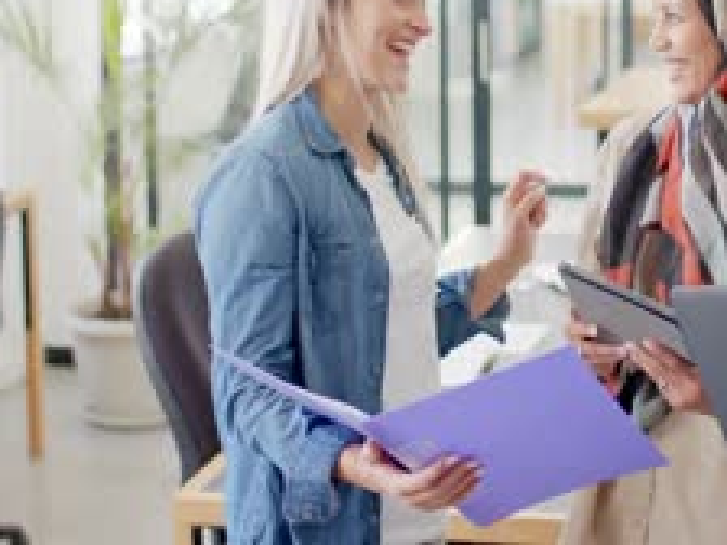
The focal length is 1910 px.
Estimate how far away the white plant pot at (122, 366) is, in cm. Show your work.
Endpoints: (88, 302), (128, 431)
True size ≈ 38.8 cm
Size in pixels = sqrt((128 - 88)^2 + (431 - 302)^2) = 135 px
Depth = focal length * true size / size in pixels = 1910 * 38.8 / 135 = 548.9 cm
